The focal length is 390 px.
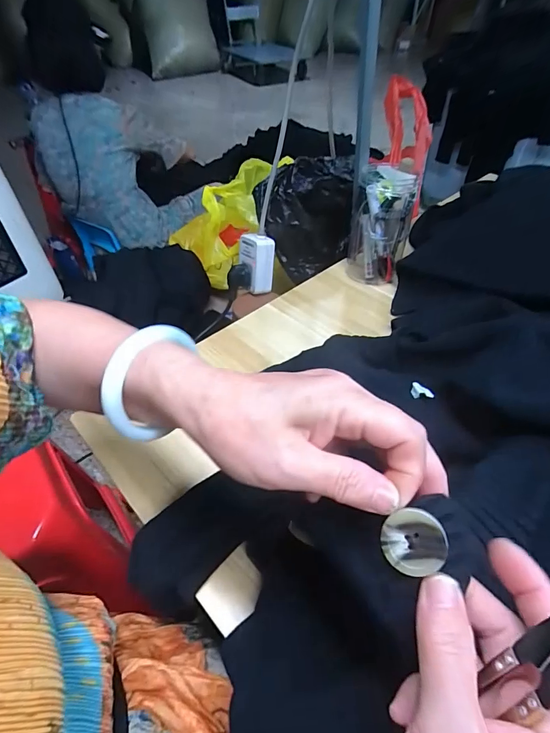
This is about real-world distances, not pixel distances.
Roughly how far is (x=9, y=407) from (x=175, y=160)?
1457 mm

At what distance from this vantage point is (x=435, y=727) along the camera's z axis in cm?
12.7

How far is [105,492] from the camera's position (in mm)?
896

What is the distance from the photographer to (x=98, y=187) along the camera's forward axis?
129.3 centimetres

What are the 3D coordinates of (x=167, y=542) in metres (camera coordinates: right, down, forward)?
(-0.093, 0.152, 0.336)

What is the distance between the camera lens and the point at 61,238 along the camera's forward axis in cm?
175.6

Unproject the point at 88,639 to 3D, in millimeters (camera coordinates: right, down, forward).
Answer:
(-139, 203, 288)

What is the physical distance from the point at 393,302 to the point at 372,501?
0.443 m

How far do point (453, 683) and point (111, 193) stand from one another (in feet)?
4.760

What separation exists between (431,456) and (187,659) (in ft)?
1.127

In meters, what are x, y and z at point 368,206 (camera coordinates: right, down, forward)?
(0.128, -0.220, 0.542)

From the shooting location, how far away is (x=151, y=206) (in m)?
1.487

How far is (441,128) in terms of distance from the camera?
199.1 centimetres

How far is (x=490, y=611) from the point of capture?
0.559 feet

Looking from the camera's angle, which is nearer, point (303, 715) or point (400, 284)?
point (303, 715)

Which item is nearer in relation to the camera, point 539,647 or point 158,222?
point 539,647

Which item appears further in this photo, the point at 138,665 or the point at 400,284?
the point at 400,284

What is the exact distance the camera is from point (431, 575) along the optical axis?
16.1cm

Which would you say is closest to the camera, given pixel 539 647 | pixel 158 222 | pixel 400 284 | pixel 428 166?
pixel 539 647

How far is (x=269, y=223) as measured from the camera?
61.4 centimetres

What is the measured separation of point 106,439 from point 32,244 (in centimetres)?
93.7

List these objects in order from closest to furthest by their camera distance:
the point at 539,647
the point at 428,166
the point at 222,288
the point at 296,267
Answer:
the point at 539,647
the point at 296,267
the point at 222,288
the point at 428,166

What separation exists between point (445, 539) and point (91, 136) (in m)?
1.476
